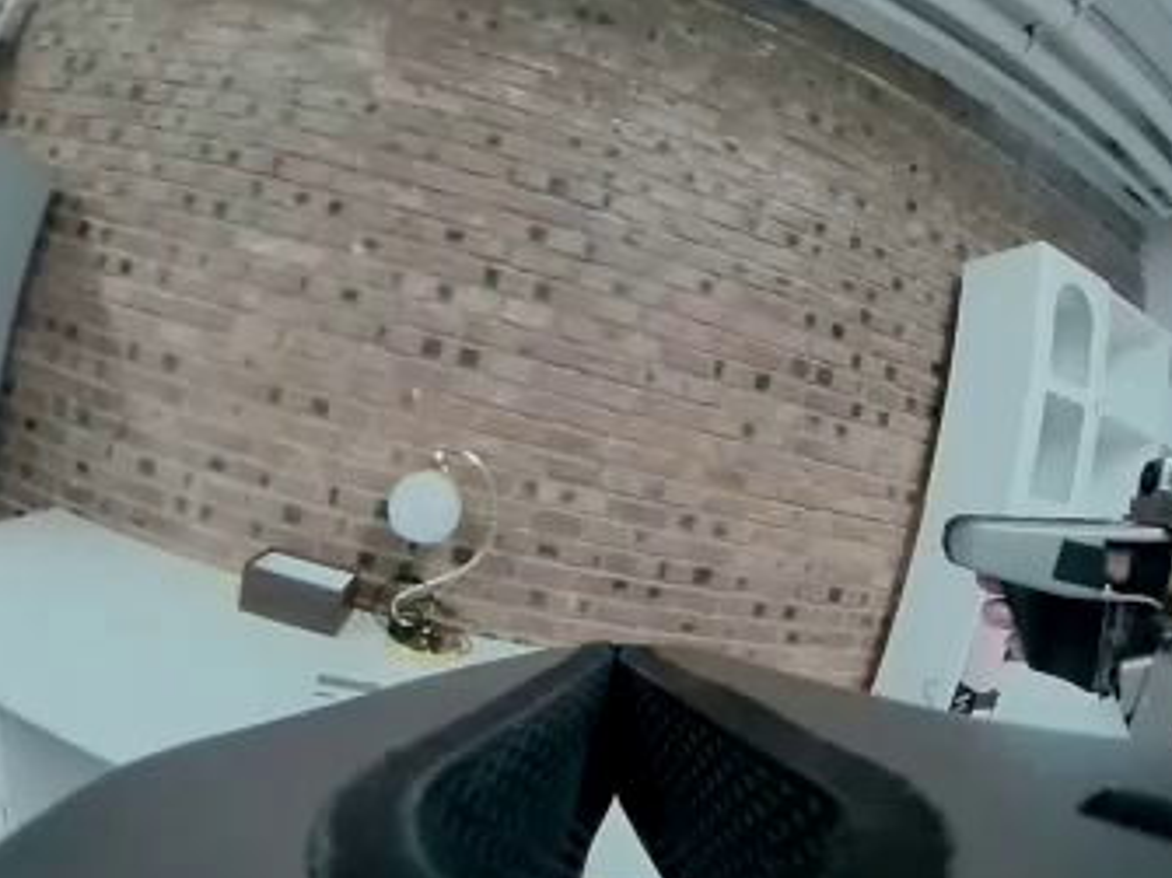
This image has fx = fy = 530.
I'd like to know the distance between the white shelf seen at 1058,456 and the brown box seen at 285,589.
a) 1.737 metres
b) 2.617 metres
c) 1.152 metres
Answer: a
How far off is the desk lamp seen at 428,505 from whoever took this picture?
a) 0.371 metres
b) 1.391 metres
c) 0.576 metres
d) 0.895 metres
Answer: d
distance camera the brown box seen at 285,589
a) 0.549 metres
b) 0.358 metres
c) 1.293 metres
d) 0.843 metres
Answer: d
